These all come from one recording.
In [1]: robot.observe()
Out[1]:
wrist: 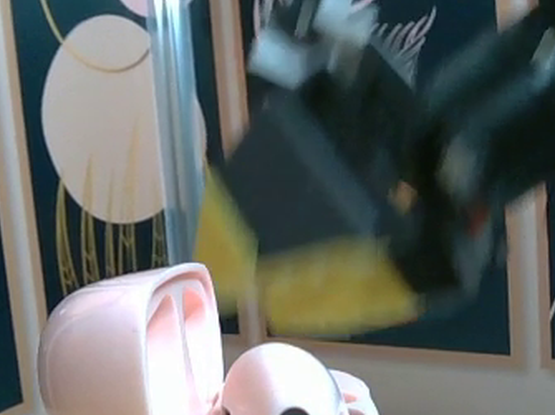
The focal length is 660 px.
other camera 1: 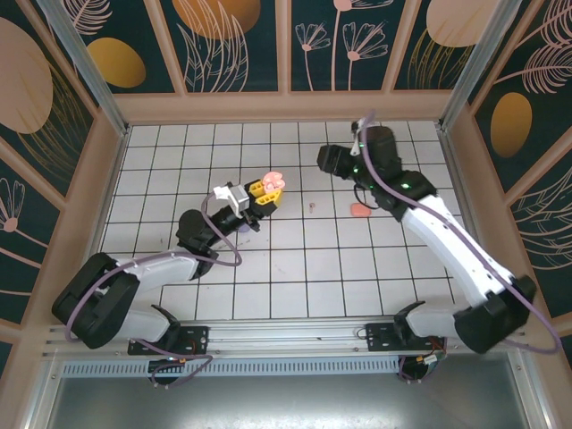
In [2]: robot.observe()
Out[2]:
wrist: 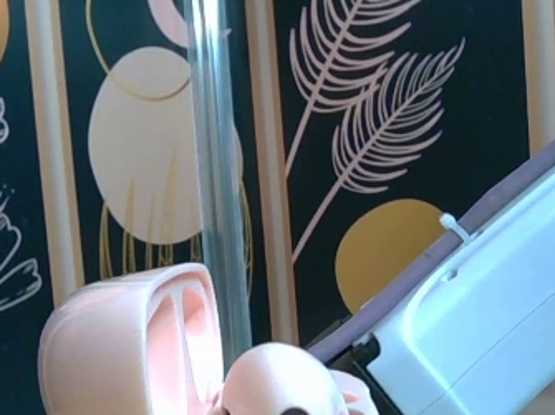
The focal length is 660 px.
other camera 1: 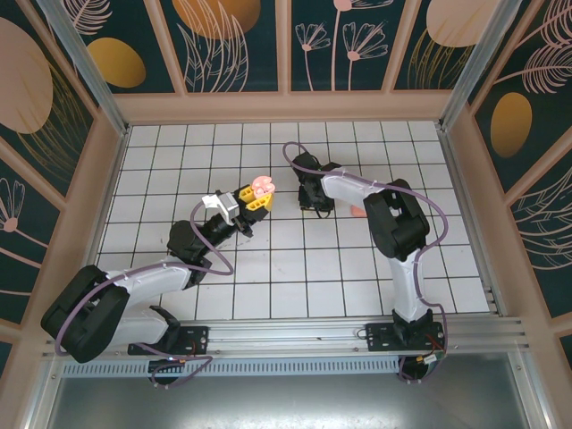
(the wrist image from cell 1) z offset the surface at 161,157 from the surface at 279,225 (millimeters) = 677
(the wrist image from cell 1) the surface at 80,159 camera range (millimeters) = 748
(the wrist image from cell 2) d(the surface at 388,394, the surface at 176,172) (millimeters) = 683
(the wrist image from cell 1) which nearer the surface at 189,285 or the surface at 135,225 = surface at 189,285
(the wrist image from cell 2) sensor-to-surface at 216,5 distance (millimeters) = 889
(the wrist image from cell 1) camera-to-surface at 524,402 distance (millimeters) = 699
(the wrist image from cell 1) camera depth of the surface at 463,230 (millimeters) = 215
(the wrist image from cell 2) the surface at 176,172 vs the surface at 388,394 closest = surface at 388,394
